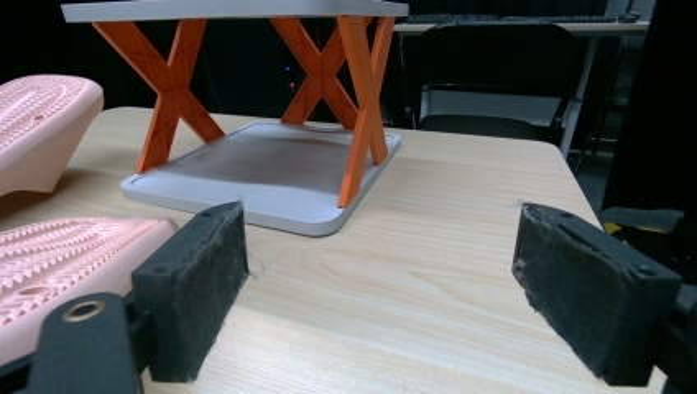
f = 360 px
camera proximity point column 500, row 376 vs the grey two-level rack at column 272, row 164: point column 500, row 376
